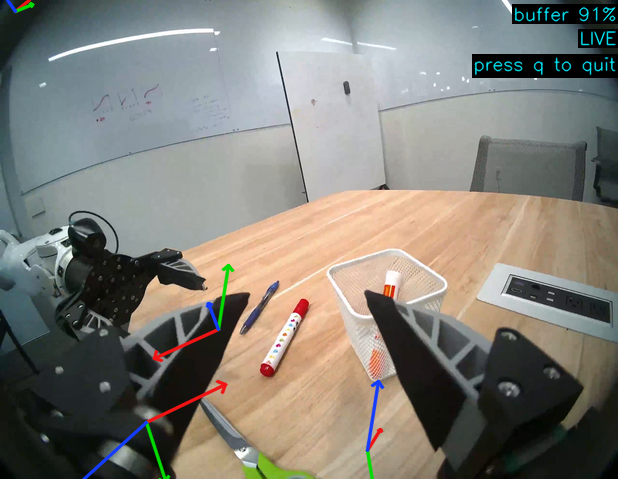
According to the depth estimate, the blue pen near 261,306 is 40.0 cm from the camera.
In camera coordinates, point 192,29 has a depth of 155.2 cm.
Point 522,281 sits 31.7 cm from the camera.
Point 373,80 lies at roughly 246.4 cm from the camera.
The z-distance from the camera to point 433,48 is 194.8 cm.
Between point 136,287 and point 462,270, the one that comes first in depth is point 136,287.
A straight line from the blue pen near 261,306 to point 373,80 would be 288.5 cm long.
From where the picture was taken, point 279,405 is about 23.5 cm away.
